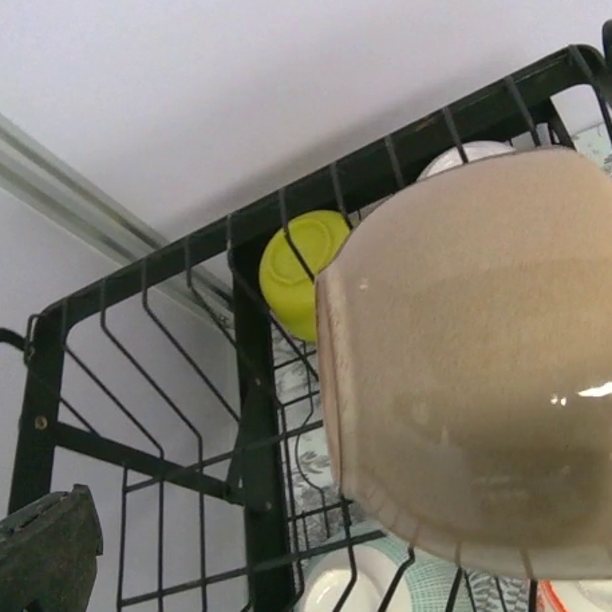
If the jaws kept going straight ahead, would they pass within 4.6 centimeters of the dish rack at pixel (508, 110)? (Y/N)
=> N
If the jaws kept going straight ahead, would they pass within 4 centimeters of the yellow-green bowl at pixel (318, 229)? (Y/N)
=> N
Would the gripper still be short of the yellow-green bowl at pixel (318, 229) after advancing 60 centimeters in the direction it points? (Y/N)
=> N
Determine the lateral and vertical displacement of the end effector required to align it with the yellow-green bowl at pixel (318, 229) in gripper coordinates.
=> Aligning the claw with the yellow-green bowl at pixel (318, 229) in the gripper's frame takes 36 millimeters to the left and 65 millimeters down.
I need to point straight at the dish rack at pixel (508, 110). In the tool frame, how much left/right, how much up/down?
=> The sideways and vertical offset from the gripper's axis to the dish rack at pixel (508, 110) is 50 millimeters to the right and 49 millimeters up.
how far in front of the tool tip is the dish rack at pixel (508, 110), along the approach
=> The dish rack at pixel (508, 110) is 140 millimeters ahead.
